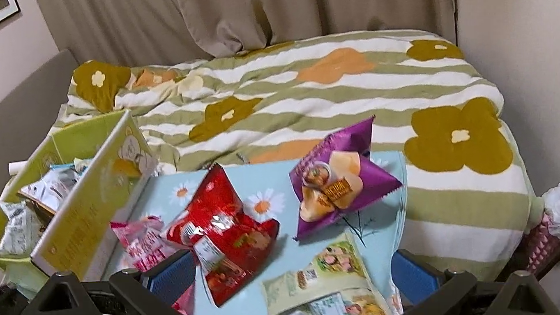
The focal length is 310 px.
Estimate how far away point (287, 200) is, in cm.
40.2
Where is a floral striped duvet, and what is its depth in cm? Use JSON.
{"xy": [262, 105], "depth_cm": 92.0}
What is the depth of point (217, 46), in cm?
128.5
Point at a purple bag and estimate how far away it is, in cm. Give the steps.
Pixel: (335, 180)
Edge pixels: (318, 144), (351, 212)
Span in pixels = √((351 − 318)² + (212 − 144)²) = 76 px
Real span ≈ 8.1 cm
Depth = focal length × real span ÷ span in pixels = 310 × 8.1 ÷ 76 = 33.0 cm
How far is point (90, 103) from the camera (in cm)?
119.1
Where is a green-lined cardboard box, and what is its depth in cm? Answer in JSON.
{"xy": [79, 241], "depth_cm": 33.3}
